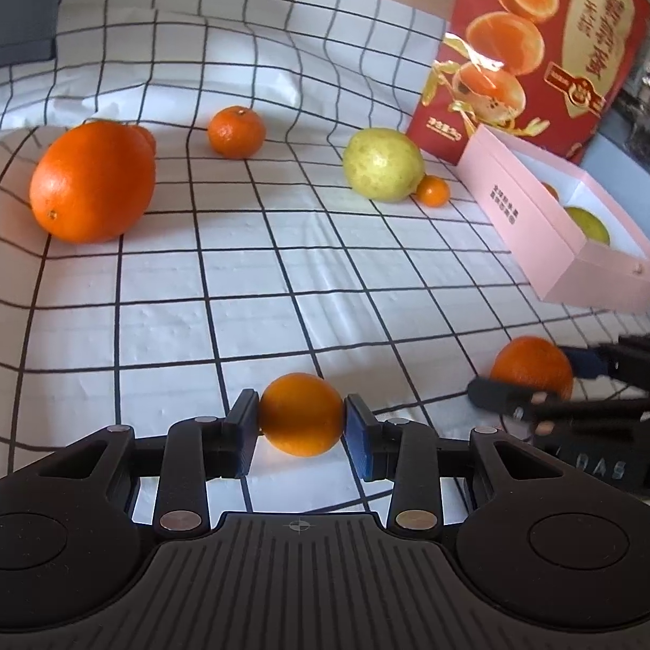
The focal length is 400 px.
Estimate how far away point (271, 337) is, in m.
0.201
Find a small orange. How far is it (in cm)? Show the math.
Pixel: (301, 414)
Endpoints: (301, 372), (301, 457)
Span in the image = 457 - 372 = 85 px
Physical span ≈ 3.0 cm
Distance from the camera = focal length * physical span / span in the image = 400 * 3.0 / 85 = 14.1 cm
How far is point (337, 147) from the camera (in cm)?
37.6
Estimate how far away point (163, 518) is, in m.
0.060
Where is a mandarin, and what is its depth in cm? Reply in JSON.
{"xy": [237, 131], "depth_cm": 29.2}
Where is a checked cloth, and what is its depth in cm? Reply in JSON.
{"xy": [168, 297], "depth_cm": 20.3}
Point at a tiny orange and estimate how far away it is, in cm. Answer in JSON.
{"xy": [433, 190], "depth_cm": 32.2}
